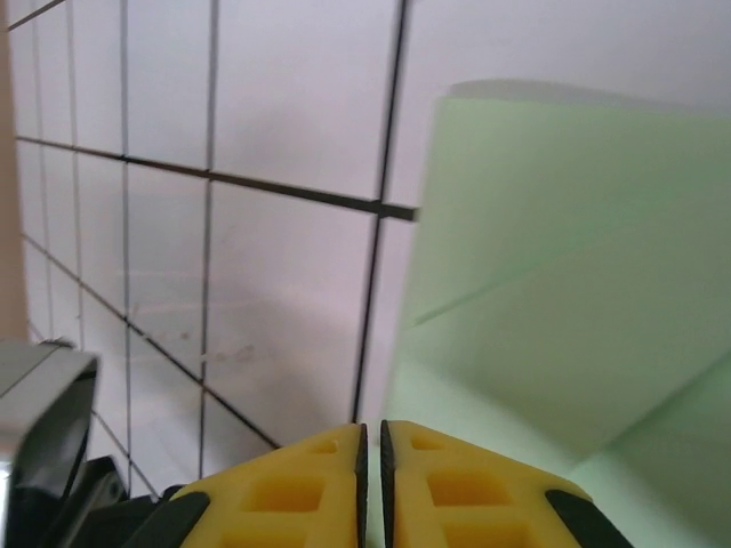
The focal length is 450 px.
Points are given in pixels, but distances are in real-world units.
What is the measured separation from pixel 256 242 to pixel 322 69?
68 mm

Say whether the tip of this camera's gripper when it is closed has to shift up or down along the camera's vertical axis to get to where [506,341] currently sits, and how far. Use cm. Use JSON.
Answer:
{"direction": "up", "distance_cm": 2.0}

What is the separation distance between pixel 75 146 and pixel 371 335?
0.305 meters

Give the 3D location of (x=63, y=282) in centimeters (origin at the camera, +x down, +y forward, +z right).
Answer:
(0.3, 38.4, -25.9)

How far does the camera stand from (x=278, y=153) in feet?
0.522

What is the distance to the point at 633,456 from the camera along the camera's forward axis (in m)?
0.089

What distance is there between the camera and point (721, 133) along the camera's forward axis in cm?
7.5

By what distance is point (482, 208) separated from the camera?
0.107m

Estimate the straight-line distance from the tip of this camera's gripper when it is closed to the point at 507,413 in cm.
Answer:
3.5

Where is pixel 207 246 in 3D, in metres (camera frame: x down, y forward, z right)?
(-0.015, 0.201, -0.070)

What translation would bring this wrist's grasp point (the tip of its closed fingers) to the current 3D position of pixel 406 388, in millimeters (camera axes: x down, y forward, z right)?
(-3, 36, 10)

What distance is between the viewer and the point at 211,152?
0.625 ft

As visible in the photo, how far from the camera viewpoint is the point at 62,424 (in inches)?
4.36

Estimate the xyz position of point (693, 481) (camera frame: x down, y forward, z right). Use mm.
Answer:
(37, 82, 61)

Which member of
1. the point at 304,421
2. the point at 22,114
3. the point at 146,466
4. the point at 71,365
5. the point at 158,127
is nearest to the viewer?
the point at 71,365

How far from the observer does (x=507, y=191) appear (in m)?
0.102

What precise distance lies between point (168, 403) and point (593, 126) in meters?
0.245

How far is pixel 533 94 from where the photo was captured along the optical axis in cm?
9.6

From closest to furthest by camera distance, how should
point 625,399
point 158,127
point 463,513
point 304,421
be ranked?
1. point 463,513
2. point 625,399
3. point 304,421
4. point 158,127

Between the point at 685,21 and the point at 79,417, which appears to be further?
the point at 79,417

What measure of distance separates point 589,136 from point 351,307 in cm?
8.1

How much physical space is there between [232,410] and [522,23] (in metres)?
0.180

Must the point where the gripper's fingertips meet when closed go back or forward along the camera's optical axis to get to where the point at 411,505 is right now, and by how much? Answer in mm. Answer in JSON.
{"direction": "back", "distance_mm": 34}

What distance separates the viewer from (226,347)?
0.199 meters

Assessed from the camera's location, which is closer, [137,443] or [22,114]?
[137,443]

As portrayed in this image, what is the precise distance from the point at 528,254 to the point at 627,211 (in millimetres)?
21

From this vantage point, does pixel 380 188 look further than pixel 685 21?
Yes
